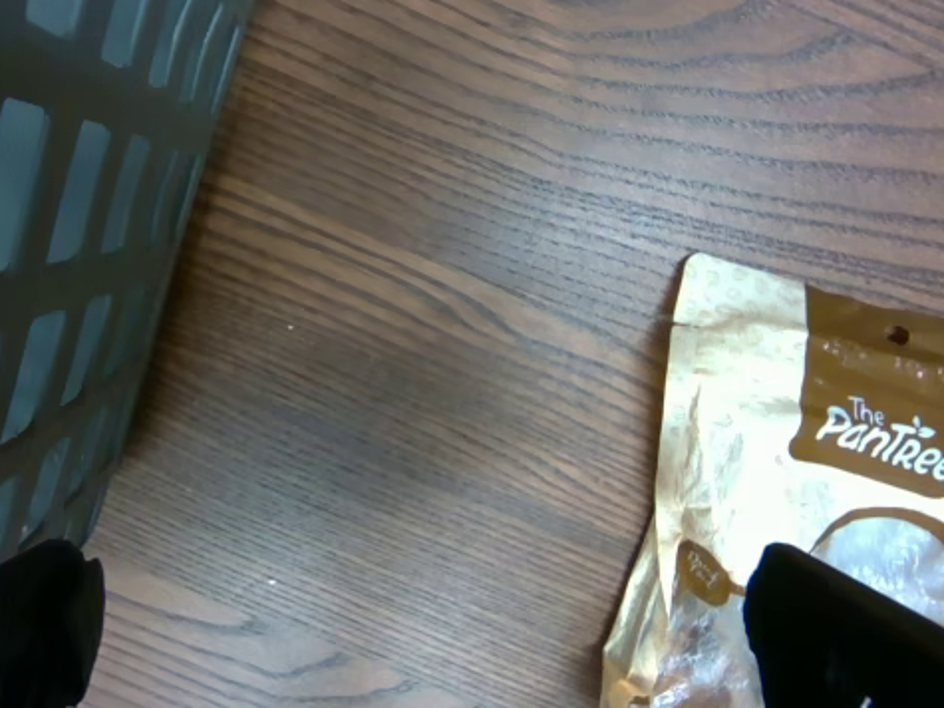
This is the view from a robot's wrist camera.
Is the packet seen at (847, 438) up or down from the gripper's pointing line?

Down.

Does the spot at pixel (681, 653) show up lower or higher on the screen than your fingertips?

Lower.

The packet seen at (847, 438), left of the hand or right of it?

Right.

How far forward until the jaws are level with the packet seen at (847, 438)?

Around 4.8 in.

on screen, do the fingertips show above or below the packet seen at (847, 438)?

Below.

